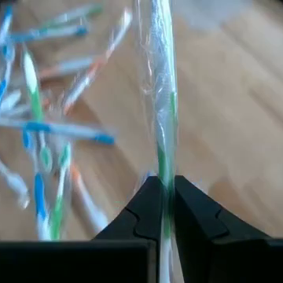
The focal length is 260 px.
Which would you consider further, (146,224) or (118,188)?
(118,188)

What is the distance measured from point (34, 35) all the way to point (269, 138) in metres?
0.370

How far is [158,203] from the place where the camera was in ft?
0.254

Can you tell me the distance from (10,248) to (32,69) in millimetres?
373

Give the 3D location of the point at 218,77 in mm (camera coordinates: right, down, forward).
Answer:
(104, -87, 343)

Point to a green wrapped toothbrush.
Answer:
(161, 93)

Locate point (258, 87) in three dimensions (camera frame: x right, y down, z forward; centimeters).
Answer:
(15.3, -7.1, 33.0)

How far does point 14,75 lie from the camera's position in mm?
369

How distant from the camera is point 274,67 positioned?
0.338 m

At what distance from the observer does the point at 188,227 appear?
0.236 feet

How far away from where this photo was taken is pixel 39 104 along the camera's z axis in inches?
13.54

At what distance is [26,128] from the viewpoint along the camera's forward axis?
323 millimetres

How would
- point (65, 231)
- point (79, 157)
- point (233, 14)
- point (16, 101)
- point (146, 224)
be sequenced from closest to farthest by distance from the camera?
1. point (146, 224)
2. point (65, 231)
3. point (79, 157)
4. point (16, 101)
5. point (233, 14)

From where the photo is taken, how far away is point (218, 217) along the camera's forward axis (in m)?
0.068

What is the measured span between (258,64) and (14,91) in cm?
33.9

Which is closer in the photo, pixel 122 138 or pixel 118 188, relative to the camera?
pixel 118 188

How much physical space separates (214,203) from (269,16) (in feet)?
1.287

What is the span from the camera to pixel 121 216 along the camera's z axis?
0.225 feet
